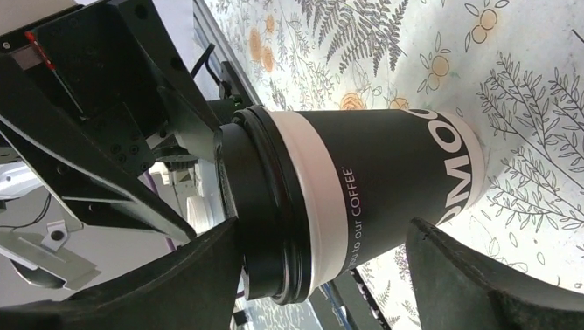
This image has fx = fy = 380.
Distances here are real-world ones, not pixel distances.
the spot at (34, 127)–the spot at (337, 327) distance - 12.7 in
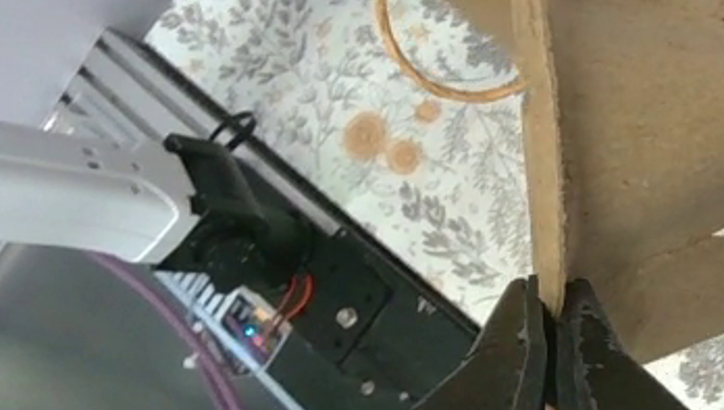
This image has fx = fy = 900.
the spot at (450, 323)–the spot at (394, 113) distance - 6.8 in
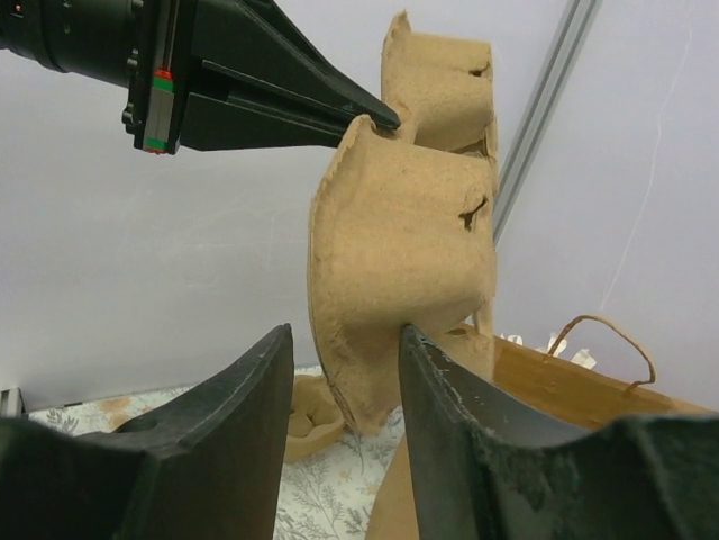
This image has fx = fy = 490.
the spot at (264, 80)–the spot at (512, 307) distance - 29.4 in
